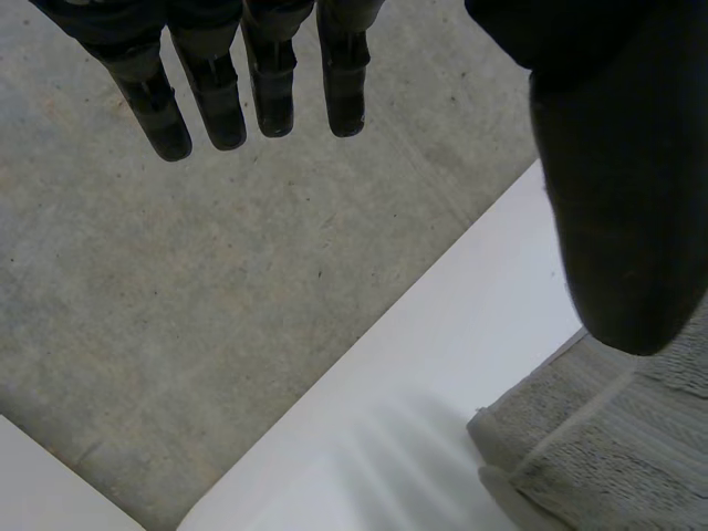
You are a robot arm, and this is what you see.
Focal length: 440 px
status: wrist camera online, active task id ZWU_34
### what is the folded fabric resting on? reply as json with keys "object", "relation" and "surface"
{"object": "folded fabric", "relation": "on", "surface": "white surface"}

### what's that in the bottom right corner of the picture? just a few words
folded grey textured fabric, like towels

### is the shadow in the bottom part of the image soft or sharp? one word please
soft

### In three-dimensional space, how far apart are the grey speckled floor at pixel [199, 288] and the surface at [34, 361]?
approx. 190 mm

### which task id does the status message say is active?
the active task id is ZWU_34.

